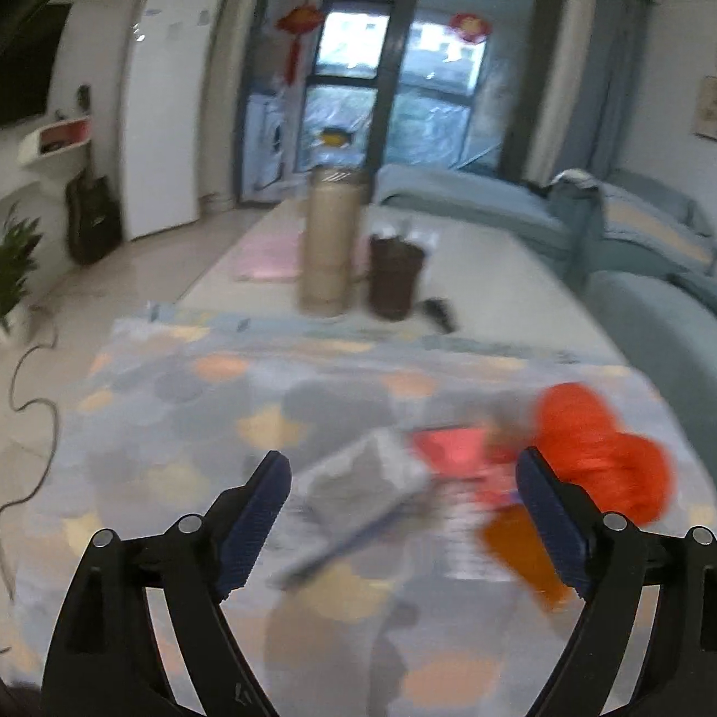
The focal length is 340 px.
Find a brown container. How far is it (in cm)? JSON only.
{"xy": [396, 262], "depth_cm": 38.0}
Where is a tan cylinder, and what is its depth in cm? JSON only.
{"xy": [338, 190], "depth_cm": 30.7}
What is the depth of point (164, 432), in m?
0.229
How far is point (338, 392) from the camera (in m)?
0.308
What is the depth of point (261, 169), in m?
2.418
